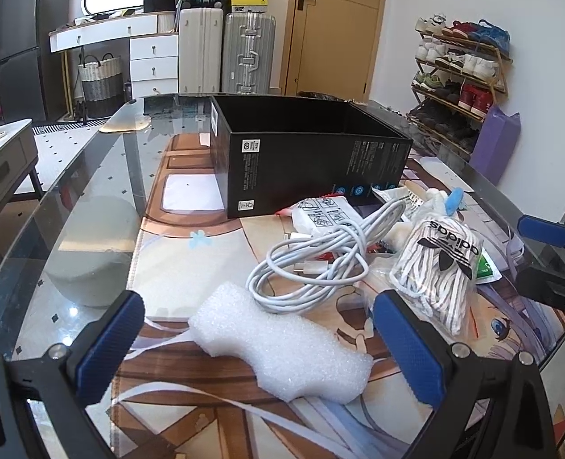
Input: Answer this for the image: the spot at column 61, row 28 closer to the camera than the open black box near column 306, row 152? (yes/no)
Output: no
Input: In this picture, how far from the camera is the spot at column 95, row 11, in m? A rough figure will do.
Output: The spot at column 95, row 11 sits about 1.25 m away.
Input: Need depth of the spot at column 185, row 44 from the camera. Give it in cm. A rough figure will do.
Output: 143 cm or so.
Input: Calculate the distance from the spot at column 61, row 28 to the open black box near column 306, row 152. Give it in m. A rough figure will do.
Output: The distance is about 2.21 m.
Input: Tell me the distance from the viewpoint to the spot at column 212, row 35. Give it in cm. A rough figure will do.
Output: Somewhere near 144 cm.
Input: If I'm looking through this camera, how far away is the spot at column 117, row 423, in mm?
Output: About 89 mm from the camera.
